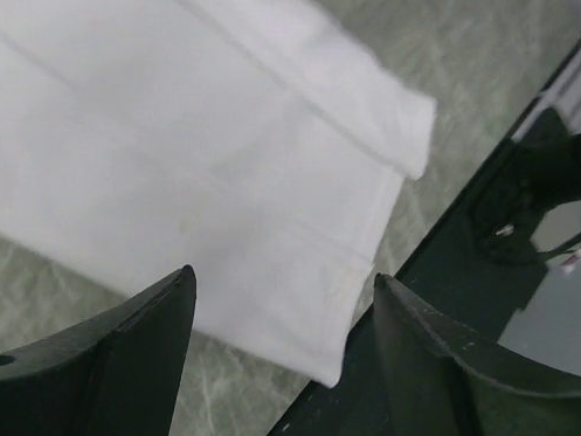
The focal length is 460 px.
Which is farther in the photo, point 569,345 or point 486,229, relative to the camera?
point 569,345

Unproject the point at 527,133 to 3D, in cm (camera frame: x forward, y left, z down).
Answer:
(48.3, -25.4, -9.0)

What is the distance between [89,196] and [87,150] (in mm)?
30

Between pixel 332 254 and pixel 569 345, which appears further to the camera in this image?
pixel 569 345

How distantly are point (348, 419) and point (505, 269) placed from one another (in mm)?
217

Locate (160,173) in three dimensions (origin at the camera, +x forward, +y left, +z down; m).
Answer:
(0.305, 0.085, -0.029)

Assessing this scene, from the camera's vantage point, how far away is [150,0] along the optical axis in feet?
1.048

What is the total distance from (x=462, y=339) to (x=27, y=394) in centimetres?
7.5

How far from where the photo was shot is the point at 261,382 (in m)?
0.312

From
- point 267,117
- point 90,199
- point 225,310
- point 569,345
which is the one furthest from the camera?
point 569,345

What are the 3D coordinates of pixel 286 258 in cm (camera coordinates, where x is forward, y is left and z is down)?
(33.6, 0.2, 3.0)

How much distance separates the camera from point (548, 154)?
1.403 ft

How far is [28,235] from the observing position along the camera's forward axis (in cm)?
26.4

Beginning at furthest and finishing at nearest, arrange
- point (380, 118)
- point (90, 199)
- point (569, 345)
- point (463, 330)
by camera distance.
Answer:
point (569, 345) > point (380, 118) > point (90, 199) > point (463, 330)

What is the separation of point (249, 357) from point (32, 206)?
0.165 meters

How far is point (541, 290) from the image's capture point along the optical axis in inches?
17.98

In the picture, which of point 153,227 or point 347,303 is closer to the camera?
point 153,227

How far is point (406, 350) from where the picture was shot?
0.102m

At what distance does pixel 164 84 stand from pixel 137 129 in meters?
0.038

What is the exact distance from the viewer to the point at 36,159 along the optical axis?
0.272 metres

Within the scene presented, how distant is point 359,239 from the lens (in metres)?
0.367

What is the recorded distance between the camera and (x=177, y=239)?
0.992 feet

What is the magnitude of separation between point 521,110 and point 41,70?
1.497ft
